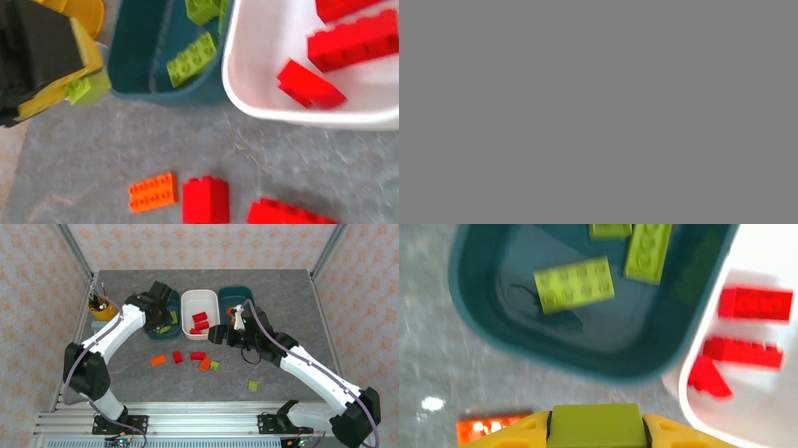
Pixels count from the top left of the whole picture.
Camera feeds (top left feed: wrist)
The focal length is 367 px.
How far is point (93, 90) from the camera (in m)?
0.264
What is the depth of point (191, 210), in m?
0.329
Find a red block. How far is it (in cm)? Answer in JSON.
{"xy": [205, 201], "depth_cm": 32.0}
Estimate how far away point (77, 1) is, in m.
0.519
